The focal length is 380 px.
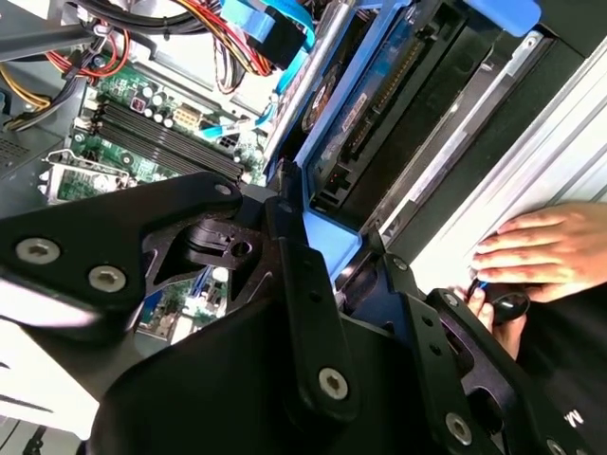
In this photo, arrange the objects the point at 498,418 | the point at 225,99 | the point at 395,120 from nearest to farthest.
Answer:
the point at 498,418
the point at 395,120
the point at 225,99

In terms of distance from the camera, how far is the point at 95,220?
0.07m

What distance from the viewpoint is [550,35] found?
16.4 cm

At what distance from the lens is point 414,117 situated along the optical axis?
124mm

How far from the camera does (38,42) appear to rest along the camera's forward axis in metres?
0.22

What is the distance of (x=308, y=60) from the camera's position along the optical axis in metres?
0.21

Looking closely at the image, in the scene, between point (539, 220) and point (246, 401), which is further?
point (539, 220)

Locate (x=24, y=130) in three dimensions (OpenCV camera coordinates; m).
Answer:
(-0.246, -0.084, 0.328)

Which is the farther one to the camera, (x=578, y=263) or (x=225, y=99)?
(x=578, y=263)

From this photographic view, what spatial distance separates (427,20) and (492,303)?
382 mm

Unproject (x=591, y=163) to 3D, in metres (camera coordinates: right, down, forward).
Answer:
(0.299, -0.064, 0.383)

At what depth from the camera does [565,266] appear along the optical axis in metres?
0.38

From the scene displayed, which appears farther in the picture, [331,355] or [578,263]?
[578,263]

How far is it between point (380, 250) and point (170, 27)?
22.3cm

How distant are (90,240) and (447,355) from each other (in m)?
0.08

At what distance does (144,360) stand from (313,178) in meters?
0.10

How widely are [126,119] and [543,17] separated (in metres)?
0.30

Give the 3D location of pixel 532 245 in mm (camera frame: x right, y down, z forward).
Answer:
(246, 21, 397)

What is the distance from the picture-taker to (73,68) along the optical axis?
0.27m

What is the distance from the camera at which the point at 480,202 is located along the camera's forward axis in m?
0.41

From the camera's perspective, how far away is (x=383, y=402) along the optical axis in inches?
2.88

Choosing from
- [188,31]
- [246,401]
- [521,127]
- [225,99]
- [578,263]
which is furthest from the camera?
[578,263]

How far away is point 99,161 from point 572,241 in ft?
1.56
